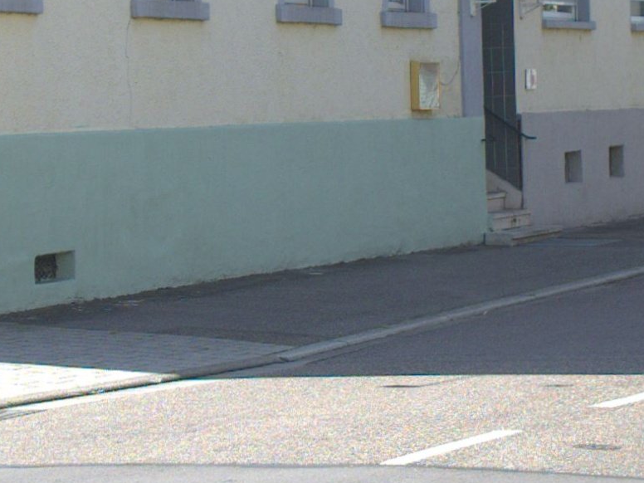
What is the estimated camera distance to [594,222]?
30986 mm

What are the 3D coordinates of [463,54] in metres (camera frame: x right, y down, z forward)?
(1.36, -1.79, 27.49)

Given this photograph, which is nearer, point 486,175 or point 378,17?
point 378,17

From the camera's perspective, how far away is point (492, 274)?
2407cm

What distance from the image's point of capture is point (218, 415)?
14.2 meters

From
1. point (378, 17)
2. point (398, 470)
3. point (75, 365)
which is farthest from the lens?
point (378, 17)

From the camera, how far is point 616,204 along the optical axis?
104 feet

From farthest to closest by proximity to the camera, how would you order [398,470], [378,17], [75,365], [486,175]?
[486,175] → [378,17] → [75,365] → [398,470]

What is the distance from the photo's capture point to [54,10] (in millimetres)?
20104

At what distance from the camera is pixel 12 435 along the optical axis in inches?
544

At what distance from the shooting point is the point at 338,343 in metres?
18.3

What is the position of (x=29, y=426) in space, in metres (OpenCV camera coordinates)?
(-1.47, 0.92, 14.21)

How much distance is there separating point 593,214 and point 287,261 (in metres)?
7.92

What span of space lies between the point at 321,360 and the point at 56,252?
3.32 m

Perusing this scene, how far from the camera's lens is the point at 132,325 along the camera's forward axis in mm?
19222

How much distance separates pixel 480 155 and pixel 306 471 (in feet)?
53.3

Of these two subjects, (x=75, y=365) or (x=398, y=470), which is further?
(x=75, y=365)

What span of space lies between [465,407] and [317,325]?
5282 mm

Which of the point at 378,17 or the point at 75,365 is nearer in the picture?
the point at 75,365

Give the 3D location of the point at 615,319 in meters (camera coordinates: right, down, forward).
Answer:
(2.02, 0.53, 19.75)

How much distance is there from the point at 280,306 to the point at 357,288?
1.81 metres

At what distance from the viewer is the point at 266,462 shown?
12.0m

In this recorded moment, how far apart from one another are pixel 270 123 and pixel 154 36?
215 cm
